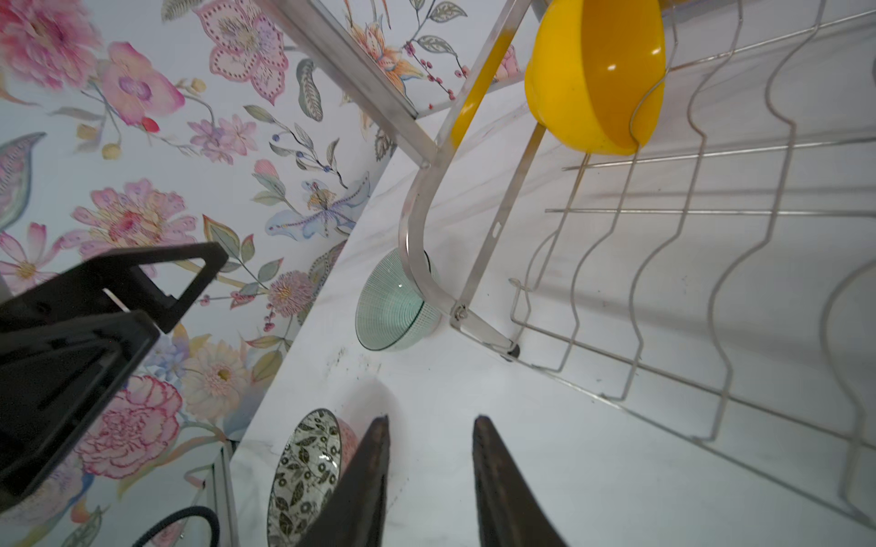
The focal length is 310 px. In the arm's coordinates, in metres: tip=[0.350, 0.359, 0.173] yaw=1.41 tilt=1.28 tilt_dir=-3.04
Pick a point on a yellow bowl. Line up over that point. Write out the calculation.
Yellow bowl: at (585, 109)
Spot straight below the gripper: (597, 484)
Offset right in the image ~ 0.087 m (as if seen from straight overhead; perspective puts the point's pixel left of the landing spot)
Offset up in the image ~ 0.147 m
Image right, in the arm's axes = (cos(yaw), sin(yaw)) = (cos(1.41), sin(1.41)) = (0.160, 0.987)
Image up, in the arm's axes = (-sin(yaw), cos(yaw)) = (-0.987, 0.160)
Move = offset right * image right + offset up * image up = 0.087 * (0.160, 0.987) + 0.147 * (-0.987, 0.160) = (-0.131, 0.109) m
New position = tip + move = (0.350, 0.359) + (-0.131, 0.109) = (0.219, 0.468) m
Length of the move = sqrt((-0.131)**2 + 0.109**2) = 0.170 m
Lined up before moving (within 0.02 m)? 0.170 >= 0.02, so no
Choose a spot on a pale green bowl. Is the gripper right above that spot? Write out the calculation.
Pale green bowl: at (393, 316)
Spot straight below the gripper: (597, 484)
Offset right in the image ~ -0.168 m
Offset up in the image ~ 0.169 m
Image right, in the arm's axes = (cos(yaw), sin(yaw)) = (cos(1.41), sin(1.41)) = (0.160, 0.987)
Image up, in the arm's axes = (-sin(yaw), cos(yaw)) = (-0.987, 0.160)
Move = offset right * image right + offset up * image up = -0.168 * (0.160, 0.987) + 0.169 * (-0.987, 0.160) = (-0.194, -0.139) m
New position = tip + move = (0.350, 0.359) + (-0.194, -0.139) = (0.156, 0.220) m
Length of the move = sqrt((-0.194)**2 + (-0.139)**2) = 0.239 m
Lined up (within 0.02 m)? 0.239 >= 0.02, so no
